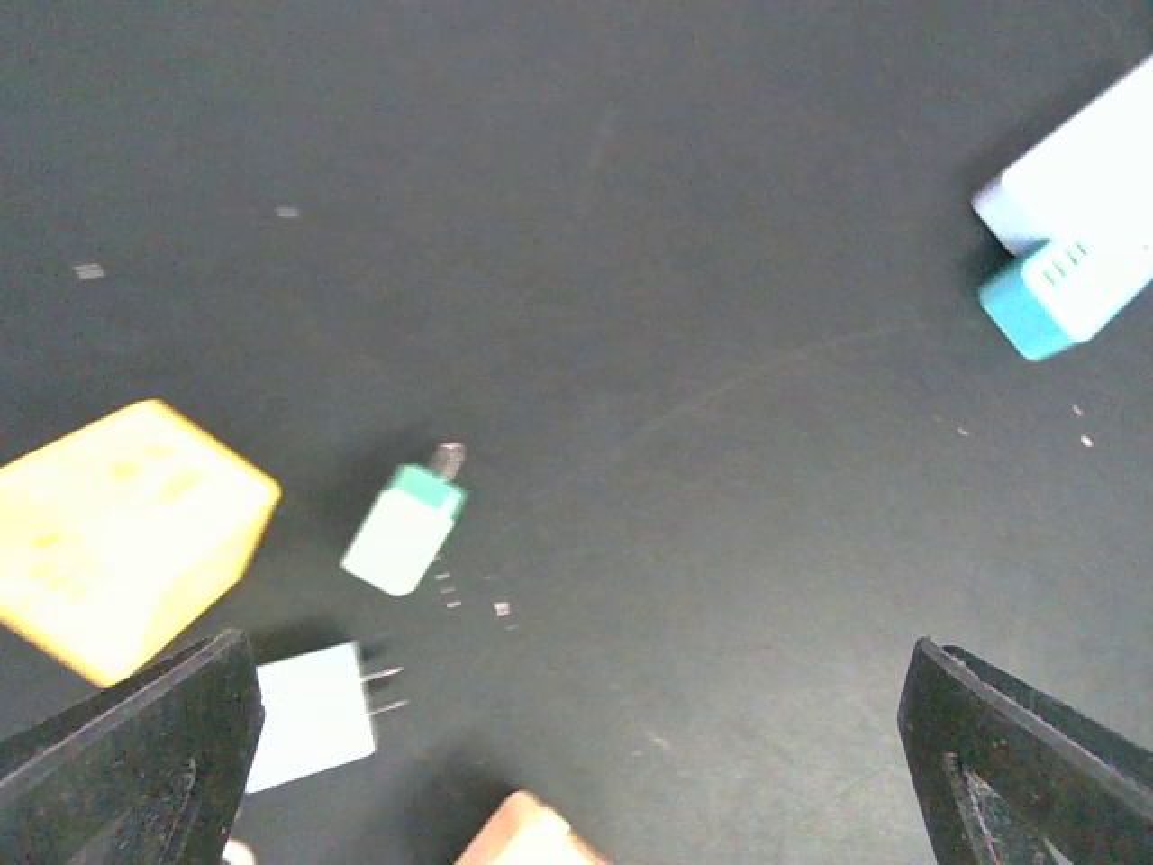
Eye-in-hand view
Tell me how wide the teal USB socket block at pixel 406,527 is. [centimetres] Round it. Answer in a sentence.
The width across the teal USB socket block at pixel 406,527 works out to 3 centimetres.
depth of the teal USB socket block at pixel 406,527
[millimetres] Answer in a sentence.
In camera coordinates, the teal USB socket block at pixel 406,527 has a depth of 264 millimetres.
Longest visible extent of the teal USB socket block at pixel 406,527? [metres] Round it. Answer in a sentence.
The span of the teal USB socket block at pixel 406,527 along its longest direction is 0.06 metres.
